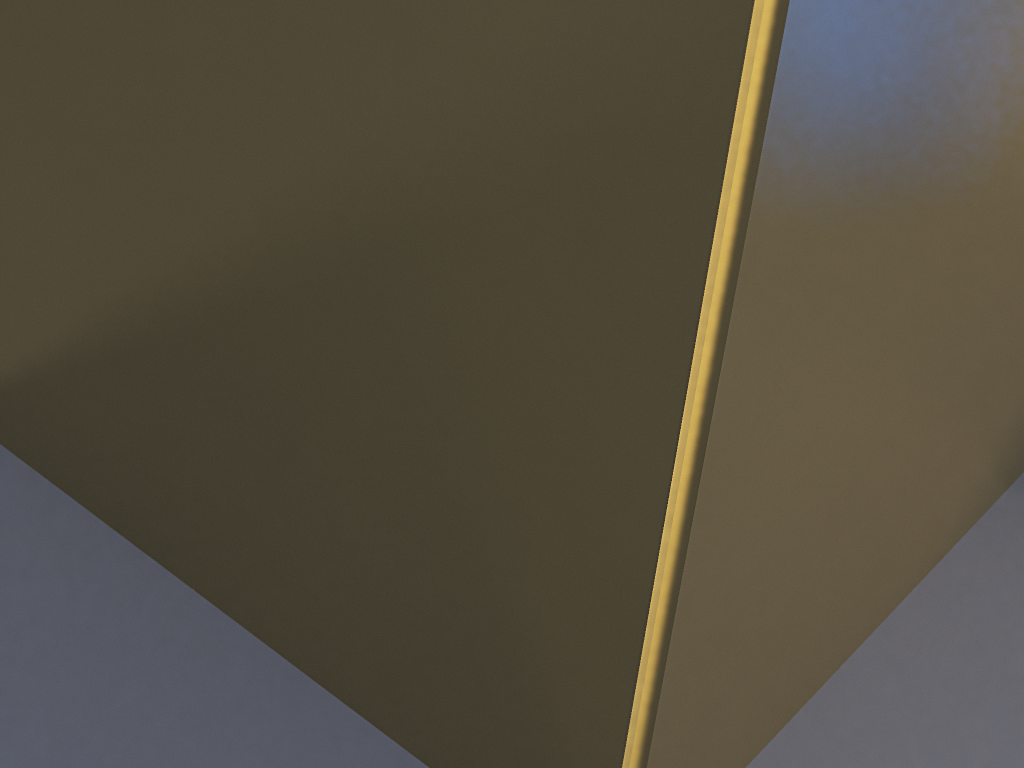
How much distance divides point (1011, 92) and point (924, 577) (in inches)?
8.57

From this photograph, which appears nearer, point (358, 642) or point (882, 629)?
point (358, 642)

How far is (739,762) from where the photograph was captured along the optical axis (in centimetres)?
65.6

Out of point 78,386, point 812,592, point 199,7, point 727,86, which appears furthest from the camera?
point 78,386

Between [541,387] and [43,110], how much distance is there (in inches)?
6.47

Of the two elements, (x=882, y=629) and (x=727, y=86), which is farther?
(x=882, y=629)

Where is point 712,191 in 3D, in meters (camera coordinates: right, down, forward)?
(0.038, -0.037, 0.449)

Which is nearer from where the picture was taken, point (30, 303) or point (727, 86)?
point (727, 86)

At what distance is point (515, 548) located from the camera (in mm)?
565

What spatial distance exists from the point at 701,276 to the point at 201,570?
265mm

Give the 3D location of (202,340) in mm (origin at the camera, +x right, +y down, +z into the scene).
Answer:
(-80, -11, 610)

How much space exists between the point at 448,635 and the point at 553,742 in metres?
0.04

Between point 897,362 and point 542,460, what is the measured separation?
0.10 metres

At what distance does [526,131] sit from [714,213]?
47mm

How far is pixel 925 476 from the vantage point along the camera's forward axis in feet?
2.15

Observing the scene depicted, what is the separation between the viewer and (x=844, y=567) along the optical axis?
2.091 ft

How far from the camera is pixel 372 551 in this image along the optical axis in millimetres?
612

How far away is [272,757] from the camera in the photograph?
0.66 meters

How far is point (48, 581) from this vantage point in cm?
69.4

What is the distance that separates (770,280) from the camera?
0.48 metres

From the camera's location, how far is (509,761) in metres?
0.62

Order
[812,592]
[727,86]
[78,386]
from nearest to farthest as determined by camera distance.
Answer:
[727,86], [812,592], [78,386]

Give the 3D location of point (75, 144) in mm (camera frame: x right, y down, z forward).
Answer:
(-111, -61, 598)
